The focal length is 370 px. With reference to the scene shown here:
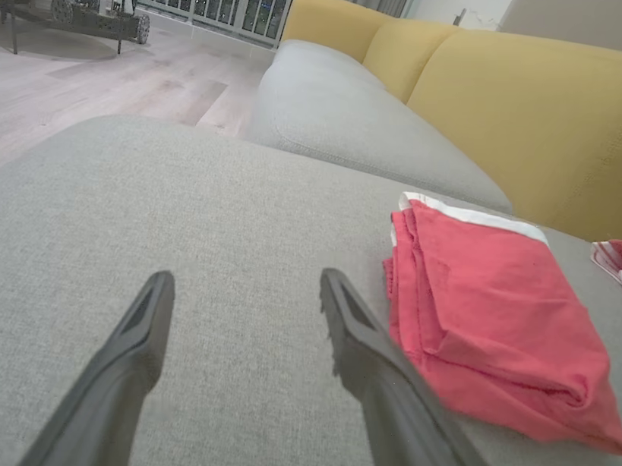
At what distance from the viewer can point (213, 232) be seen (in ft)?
0.953

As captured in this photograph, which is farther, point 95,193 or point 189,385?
point 95,193

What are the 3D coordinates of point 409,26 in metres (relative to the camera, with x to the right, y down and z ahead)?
(0.516, -1.104, 2.117)

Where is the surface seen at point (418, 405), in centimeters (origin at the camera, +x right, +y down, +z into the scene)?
(1.9, 3.0, 6.7)

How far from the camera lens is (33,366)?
16.2cm

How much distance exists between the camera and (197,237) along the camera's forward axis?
0.277 m

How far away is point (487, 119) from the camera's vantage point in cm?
113.4

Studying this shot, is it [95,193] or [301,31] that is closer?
[95,193]

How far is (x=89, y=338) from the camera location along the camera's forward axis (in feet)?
0.603

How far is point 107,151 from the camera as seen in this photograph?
35.5cm

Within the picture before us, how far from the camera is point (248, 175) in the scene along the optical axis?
15.75 inches

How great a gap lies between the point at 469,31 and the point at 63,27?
2282 mm

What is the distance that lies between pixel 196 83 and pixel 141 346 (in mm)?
2389

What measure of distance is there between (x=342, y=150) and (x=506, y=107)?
574mm

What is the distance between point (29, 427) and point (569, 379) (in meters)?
0.291

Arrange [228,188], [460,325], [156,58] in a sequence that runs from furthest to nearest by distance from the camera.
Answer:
[156,58]
[228,188]
[460,325]

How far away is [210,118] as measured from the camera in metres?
1.746

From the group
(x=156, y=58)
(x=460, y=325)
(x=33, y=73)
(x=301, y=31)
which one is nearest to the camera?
(x=460, y=325)

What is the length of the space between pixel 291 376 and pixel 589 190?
81.2 cm

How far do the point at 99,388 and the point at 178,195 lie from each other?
277mm

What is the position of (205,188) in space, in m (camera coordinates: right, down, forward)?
(-0.100, -0.043, 0.345)

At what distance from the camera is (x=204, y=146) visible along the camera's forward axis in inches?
17.32

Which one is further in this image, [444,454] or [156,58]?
[156,58]
